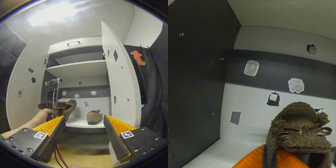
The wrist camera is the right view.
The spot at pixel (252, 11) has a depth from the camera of 26.5 centimeters.
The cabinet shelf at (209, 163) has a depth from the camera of 18.5 centimeters.
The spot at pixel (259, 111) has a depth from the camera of 31.1 centimeters.
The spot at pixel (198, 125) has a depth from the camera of 22.1 centimeters.
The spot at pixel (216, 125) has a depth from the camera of 31.1 centimeters.
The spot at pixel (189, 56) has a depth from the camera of 17.1 centimeters.
